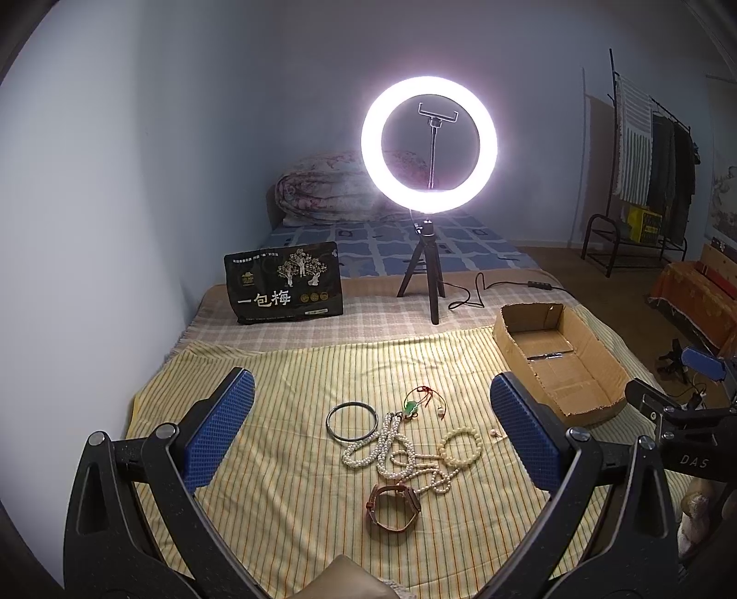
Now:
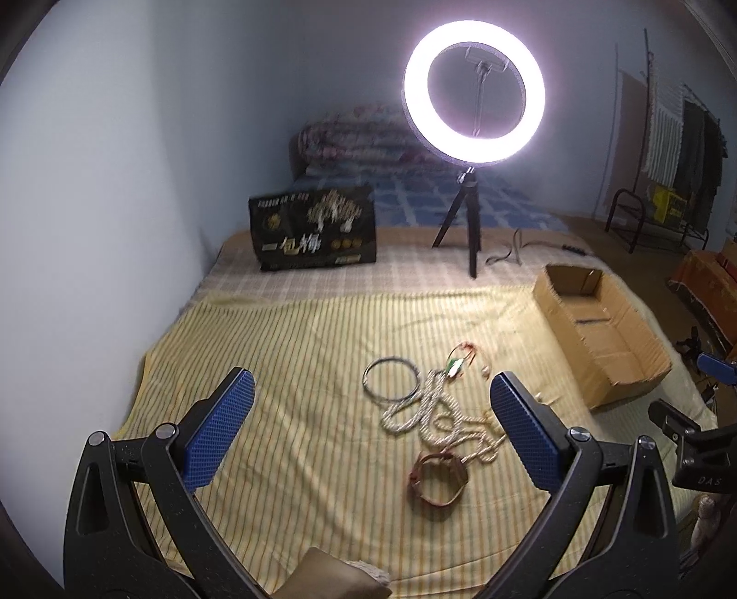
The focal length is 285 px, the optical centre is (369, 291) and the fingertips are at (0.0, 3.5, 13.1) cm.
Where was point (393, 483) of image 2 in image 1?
[353, 512]
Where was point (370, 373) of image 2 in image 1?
[332, 416]
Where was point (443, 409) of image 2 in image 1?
[399, 447]
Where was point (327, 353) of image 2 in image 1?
[295, 398]
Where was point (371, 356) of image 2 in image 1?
[334, 401]
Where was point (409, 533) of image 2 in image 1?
[367, 556]
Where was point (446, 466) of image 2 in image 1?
[401, 497]
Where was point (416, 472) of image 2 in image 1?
[372, 501]
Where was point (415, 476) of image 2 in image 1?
[371, 505]
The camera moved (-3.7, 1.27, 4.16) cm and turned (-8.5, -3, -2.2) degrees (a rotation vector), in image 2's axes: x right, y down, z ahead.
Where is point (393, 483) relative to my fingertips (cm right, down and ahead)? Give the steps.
Same point in image 1: (353, 512)
Lens distortion: too large to triangulate
Depth by eye ≈ 23.4 cm
Right of the camera ≈ 2.4 cm
Down from the camera ≈ 19.0 cm
From the fingertips = (right, down, depth) - fingertips = (2.4, 19.0, 23.4) - (0.0, 3.5, 13.1) = (2.4, 15.5, 10.3) cm
Would the fingertips close on that exact spot? no
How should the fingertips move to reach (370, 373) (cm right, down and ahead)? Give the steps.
Same point in image 1: (332, 416)
Lens distortion: too large to triangulate
Depth by eye ≈ 34.6 cm
Right of the camera ≈ 0.0 cm
Down from the camera ≈ 10.3 cm
From the fingertips = (right, down, depth) - fingertips = (0.0, 10.3, 34.6) - (0.0, 3.5, 13.1) = (0.0, 6.8, 21.5) cm
Would the fingertips close on that exact spot? no
